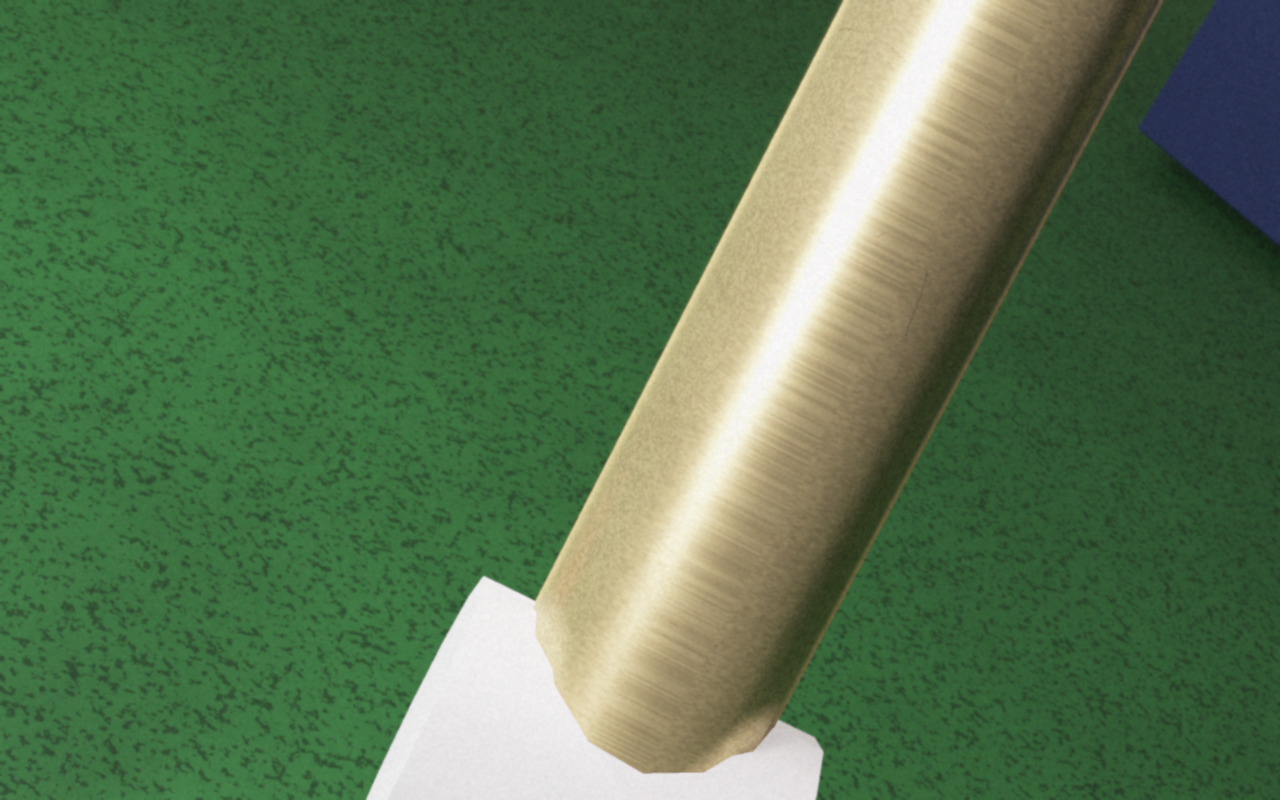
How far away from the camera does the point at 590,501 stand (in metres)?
0.486

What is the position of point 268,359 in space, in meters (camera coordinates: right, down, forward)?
(-0.121, -0.013, 0.962)

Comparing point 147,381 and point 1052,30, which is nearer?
point 1052,30

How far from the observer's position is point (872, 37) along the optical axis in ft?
1.500

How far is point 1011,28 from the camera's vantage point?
1.472ft

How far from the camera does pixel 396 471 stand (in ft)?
3.089

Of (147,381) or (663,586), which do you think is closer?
(663,586)

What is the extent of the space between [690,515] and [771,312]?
3.5 centimetres

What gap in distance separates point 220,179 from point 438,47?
20.0cm

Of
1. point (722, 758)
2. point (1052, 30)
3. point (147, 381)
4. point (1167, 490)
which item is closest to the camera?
point (1052, 30)

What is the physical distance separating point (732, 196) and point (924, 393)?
2.529 feet

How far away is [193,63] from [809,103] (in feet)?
2.233

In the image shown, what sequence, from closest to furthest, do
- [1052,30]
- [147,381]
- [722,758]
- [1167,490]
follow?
[1052,30], [722,758], [147,381], [1167,490]

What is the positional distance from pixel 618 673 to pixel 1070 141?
110mm

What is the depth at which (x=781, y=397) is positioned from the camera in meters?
0.461

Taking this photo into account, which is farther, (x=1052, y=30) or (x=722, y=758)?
(x=722, y=758)

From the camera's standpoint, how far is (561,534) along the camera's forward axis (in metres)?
0.955

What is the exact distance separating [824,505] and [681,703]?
39 mm

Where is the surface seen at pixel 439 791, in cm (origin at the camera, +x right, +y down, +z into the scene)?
(-3.2, 6.2, 46.7)

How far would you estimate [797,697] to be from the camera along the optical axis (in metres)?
0.938

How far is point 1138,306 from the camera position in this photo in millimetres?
1334

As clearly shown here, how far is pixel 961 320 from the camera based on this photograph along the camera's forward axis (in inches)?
18.28

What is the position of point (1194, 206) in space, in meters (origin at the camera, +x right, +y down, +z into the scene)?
(0.278, -0.097, 1.475)
